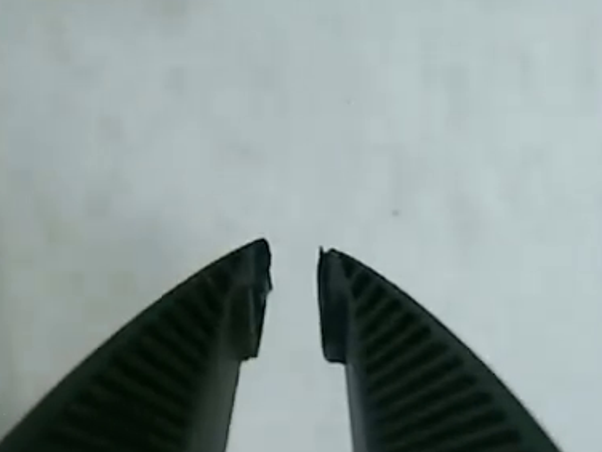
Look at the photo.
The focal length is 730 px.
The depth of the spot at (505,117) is 0.196 m.
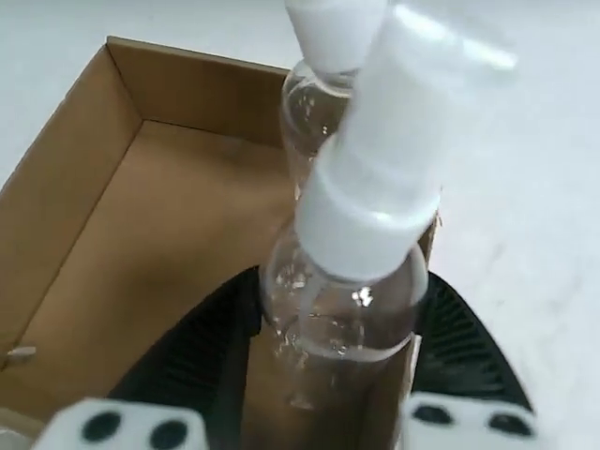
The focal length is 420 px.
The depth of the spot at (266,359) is 0.172 m.
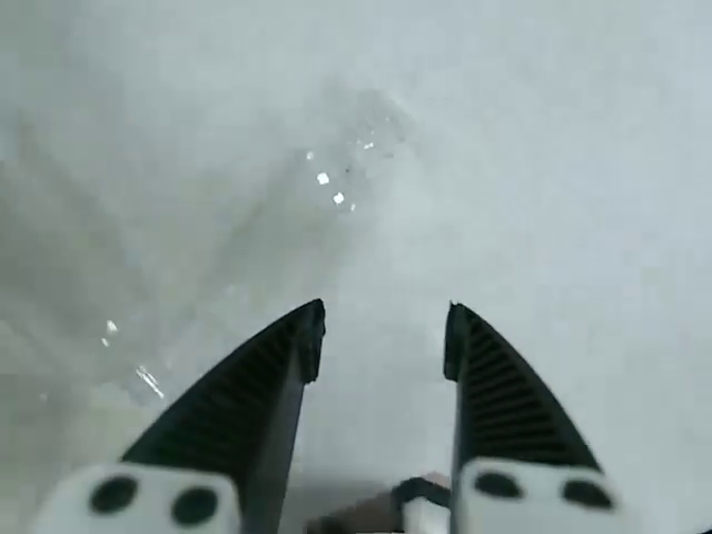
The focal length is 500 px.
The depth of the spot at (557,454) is 0.083 m.
